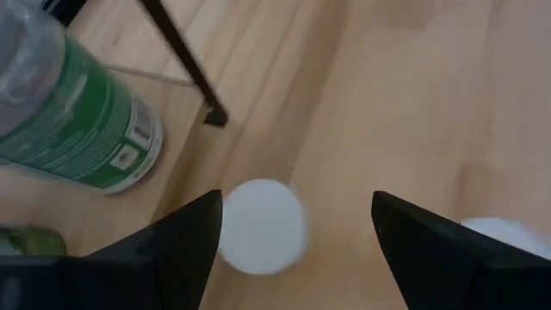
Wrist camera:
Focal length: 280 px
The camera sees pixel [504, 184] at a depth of 20 cm.
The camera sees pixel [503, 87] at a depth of 22 cm.
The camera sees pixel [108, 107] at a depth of 13 cm.
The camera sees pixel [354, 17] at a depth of 26 cm.
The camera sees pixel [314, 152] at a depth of 22 cm.
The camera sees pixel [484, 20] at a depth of 24 cm.
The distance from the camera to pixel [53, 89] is 10 cm.
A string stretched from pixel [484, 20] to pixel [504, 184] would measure 15 cm.
